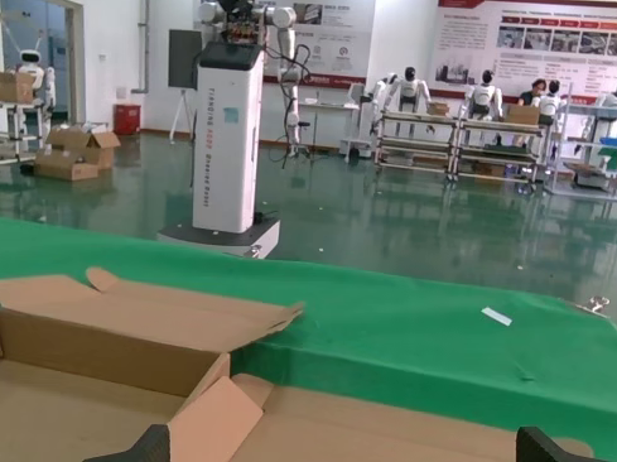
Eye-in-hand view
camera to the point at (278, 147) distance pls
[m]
6.45 m
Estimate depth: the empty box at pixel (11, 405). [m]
0.42 m
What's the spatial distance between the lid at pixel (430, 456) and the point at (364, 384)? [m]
0.10 m
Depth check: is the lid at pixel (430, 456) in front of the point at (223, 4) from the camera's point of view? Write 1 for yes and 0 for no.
1
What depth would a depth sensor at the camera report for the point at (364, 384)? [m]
0.49 m
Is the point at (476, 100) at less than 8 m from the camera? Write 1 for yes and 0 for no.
1
